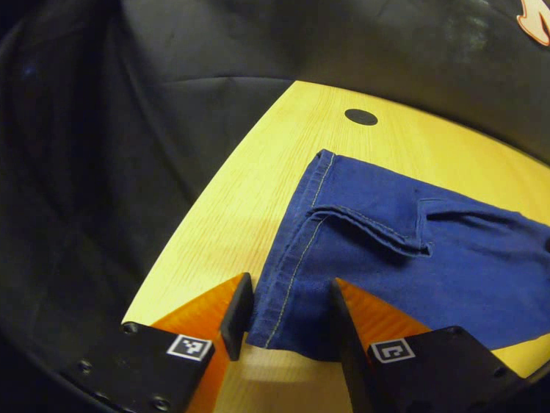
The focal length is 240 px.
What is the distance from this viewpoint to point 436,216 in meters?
0.182

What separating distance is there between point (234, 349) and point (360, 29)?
49.0 cm

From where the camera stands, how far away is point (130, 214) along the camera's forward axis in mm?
499

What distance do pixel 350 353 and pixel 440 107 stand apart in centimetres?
49.8

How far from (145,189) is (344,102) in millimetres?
504

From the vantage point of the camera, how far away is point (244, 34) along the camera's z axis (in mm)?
331

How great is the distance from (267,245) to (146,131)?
475mm

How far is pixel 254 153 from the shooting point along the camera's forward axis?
0.260 metres

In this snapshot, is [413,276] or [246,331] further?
[413,276]

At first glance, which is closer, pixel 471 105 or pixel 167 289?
pixel 167 289

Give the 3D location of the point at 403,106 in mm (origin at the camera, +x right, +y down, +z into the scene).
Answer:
(255, -225, 379)

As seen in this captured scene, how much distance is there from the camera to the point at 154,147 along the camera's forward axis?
1.651ft

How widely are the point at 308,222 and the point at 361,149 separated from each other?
0.169 m

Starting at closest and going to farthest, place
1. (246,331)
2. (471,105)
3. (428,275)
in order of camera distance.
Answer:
(246,331) < (428,275) < (471,105)

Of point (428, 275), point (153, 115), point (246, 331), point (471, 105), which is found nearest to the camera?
point (246, 331)

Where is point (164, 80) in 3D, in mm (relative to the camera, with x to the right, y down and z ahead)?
(-252, -305, 403)

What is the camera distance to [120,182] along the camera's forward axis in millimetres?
456

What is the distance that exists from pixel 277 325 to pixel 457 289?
0.145 meters

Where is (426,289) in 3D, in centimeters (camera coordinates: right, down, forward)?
(11.2, 7.4, 14.0)

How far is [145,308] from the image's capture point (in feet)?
0.443

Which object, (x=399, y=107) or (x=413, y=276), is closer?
(x=413, y=276)

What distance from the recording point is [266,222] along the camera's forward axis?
0.194m

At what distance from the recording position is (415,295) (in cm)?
13.8
